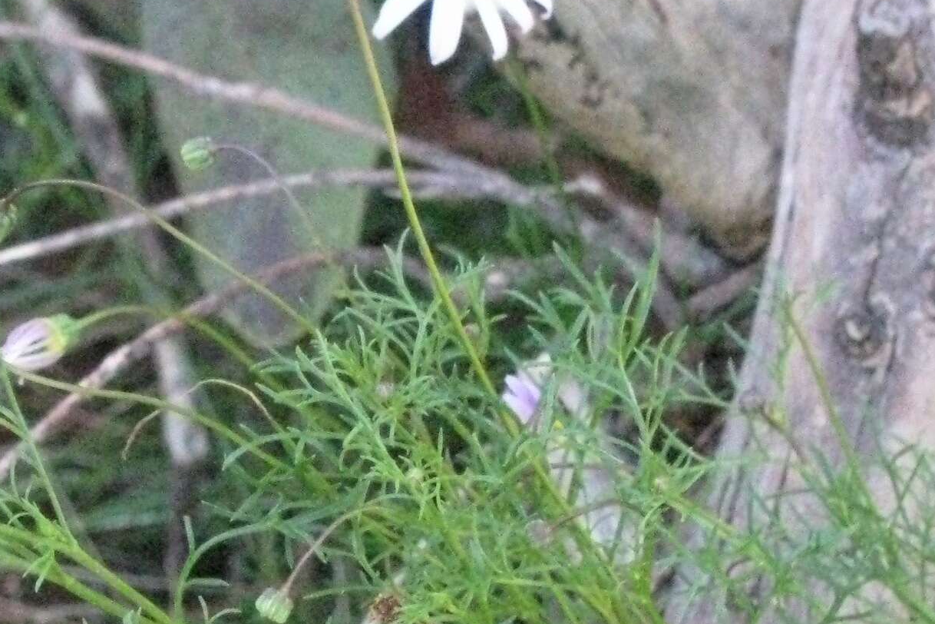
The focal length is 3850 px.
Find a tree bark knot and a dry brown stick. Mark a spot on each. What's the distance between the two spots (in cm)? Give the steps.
Tree bark knot: at (897, 80), depth ≈ 56.0 cm
Dry brown stick: at (145, 61), depth ≈ 59.5 cm
Offset in the image plane ≈ 11.2 cm
Depth offset = 59.5 - 56.0 = 3.5 cm
Total distance = √(offset in the image plane² + depth offset²) = √(11.2² + 3.5²) = 11.7 cm
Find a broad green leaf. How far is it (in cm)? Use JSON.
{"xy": [252, 32], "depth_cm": 68.7}
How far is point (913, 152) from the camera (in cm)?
56.2
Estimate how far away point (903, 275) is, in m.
0.562
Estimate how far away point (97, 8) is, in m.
0.729
